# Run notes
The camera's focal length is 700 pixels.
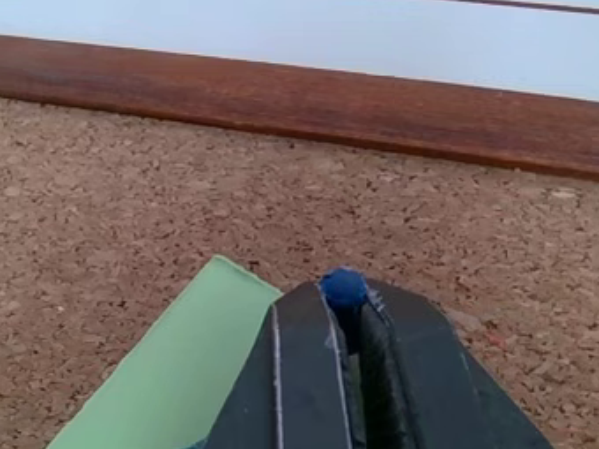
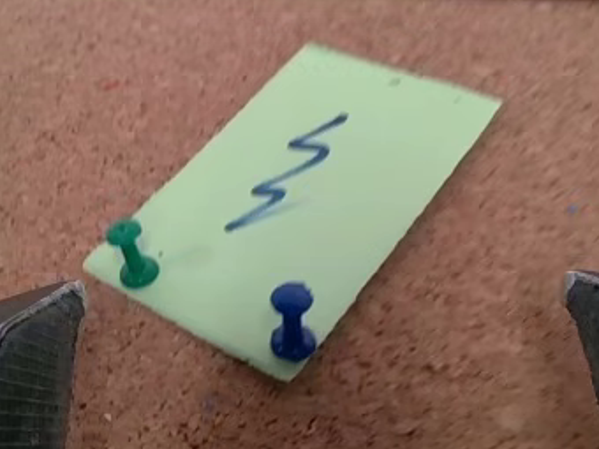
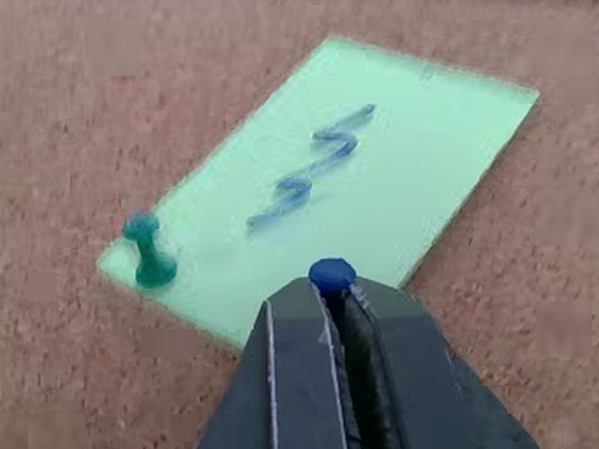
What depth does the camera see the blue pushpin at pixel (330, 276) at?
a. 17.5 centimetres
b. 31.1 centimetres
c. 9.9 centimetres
c
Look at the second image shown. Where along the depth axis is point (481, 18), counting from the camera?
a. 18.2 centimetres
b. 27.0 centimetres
a
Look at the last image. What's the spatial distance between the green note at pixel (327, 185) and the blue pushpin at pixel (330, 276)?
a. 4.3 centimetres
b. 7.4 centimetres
a
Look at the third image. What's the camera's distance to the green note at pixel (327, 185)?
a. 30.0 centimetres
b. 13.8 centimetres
b
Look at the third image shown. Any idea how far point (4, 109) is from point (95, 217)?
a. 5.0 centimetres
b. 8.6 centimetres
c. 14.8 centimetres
a
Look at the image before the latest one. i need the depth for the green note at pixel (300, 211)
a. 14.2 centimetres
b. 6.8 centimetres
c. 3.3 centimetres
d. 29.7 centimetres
a
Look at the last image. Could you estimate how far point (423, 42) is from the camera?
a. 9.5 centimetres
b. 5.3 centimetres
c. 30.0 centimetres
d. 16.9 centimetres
d
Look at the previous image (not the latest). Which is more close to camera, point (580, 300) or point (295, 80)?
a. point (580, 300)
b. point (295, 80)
a
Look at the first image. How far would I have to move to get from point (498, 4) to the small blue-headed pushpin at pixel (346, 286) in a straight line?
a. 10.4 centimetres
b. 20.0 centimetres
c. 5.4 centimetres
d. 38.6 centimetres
a
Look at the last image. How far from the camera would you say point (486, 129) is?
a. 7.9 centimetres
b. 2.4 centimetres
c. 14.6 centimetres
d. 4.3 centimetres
c
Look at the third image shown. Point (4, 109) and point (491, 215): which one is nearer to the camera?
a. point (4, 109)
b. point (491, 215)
b
